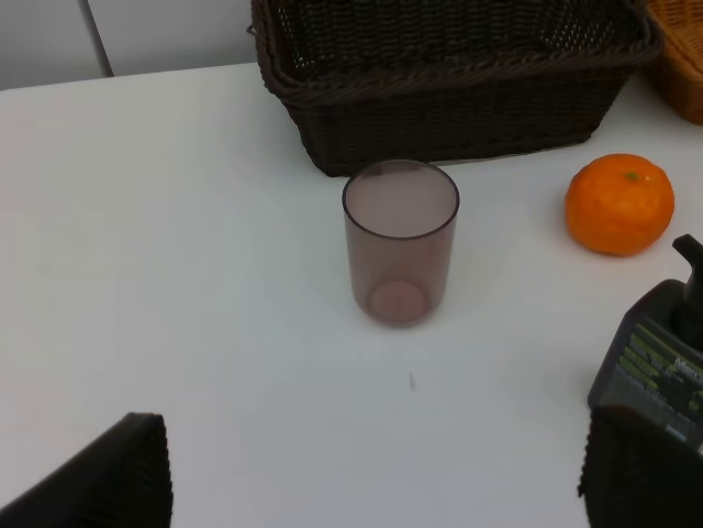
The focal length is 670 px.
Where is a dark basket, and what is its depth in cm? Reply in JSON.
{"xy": [379, 79], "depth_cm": 46.7}
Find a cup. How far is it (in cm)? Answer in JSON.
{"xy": [401, 204], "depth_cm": 42.8}
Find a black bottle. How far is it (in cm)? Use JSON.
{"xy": [650, 373], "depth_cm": 34.7}
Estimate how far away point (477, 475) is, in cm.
38.8
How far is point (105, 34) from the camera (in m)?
0.674
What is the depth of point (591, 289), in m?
0.473
